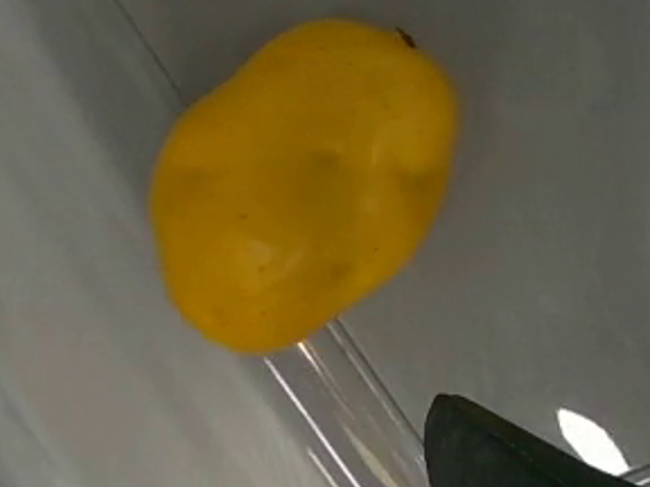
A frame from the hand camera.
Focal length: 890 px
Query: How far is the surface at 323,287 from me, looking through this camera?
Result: approx. 8.3 inches
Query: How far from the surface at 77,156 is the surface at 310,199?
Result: approx. 4.2 inches
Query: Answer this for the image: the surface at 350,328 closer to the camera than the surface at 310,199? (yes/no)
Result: no
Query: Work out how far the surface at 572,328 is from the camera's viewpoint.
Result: approx. 10.1 inches
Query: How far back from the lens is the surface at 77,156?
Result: approx. 10.9 inches
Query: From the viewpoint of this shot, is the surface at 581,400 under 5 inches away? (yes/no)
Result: no
